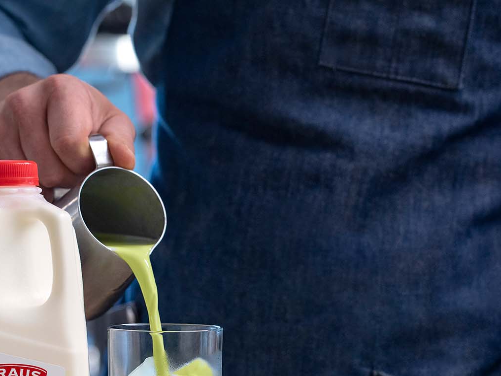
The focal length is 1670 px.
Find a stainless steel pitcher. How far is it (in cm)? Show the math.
Position in the image: (109, 217)
Endpoints: (97, 317), (105, 139)
Size in the image = sqrt((105 - 97)**2 + (317 - 139)**2) = 178 px
Actual size ~ 11.3 cm
Distance from the camera = focal length * actual size / size in the image = 1670 * 11.3 / 178 = 106.0 cm
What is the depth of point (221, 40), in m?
1.270
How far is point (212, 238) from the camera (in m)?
1.263
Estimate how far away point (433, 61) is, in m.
1.223
